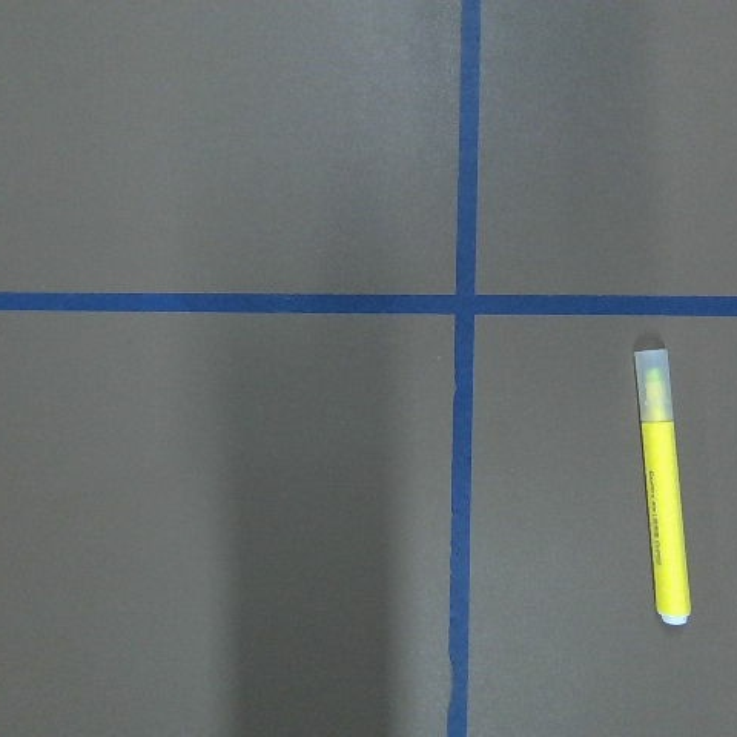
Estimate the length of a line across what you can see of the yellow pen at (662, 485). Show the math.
True size ≈ 13.5 cm
Edge pixels: (651, 345), (674, 624)
Size in pixels = √((674 − 651)² + (624 − 345)²) = 280 px
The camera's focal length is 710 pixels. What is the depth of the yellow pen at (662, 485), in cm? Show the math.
Depth = focal length × true size ÷ size in pixels = 710 × 13.5 ÷ 280 = 34.2 cm
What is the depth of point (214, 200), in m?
0.383
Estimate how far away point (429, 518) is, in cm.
36.7
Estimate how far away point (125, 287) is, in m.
0.386
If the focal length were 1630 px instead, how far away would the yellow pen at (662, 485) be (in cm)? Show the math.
Depth = focal length × true size ÷ size in pixels = 1630 × 13.5 ÷ 280 = 78.6 cm
